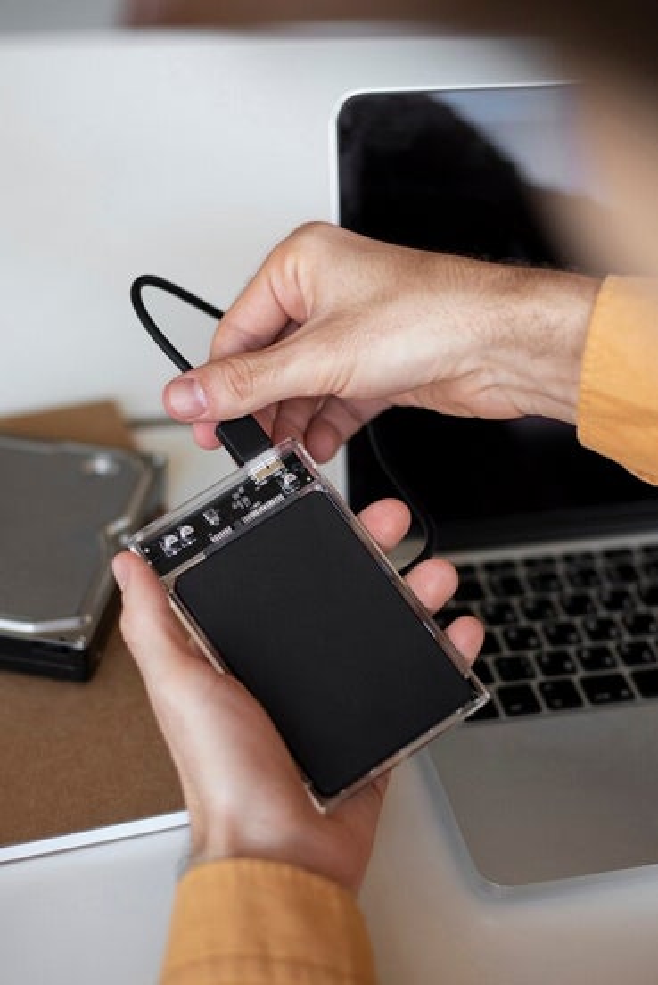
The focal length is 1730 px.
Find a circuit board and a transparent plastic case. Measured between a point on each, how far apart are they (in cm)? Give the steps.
Circuit board: pixel (227, 513), depth ≈ 64.6 cm
Transparent plastic case: pixel (309, 620), depth ≈ 63.0 cm
Offset in the image plane ≈ 4.9 cm
Depth offset = 64.6 - 63.0 = 1.6 cm
Straight-line distance = √(offset in the image plane² + depth offset²) = √(4.9² + 1.6²) = 5.2 cm
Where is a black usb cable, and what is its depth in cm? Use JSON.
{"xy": [227, 432], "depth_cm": 66.2}
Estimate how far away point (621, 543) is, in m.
0.80
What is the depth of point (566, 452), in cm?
78.1
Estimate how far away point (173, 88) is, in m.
0.77
